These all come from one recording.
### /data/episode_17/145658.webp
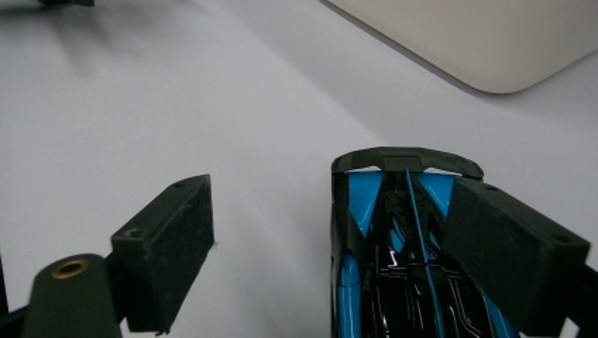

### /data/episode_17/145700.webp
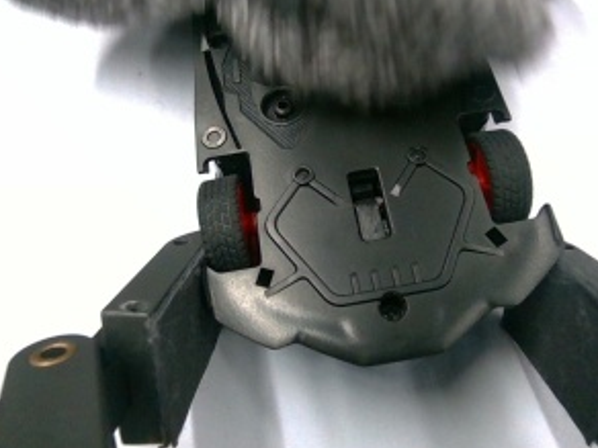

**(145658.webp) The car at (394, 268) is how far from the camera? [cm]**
11.2

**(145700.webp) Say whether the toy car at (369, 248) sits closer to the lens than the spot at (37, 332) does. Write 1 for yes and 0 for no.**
1

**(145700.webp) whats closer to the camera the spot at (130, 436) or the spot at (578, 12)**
spot at (130, 436)

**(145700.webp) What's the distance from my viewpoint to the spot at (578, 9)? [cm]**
16.2

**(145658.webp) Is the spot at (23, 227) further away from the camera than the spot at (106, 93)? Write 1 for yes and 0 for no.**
0

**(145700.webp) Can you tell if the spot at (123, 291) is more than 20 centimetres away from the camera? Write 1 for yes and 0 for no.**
0

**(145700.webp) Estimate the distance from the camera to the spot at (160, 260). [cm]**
7.9

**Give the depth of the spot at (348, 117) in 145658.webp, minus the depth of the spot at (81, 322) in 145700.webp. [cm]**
10.1

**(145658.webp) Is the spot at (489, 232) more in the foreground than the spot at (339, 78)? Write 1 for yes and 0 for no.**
1

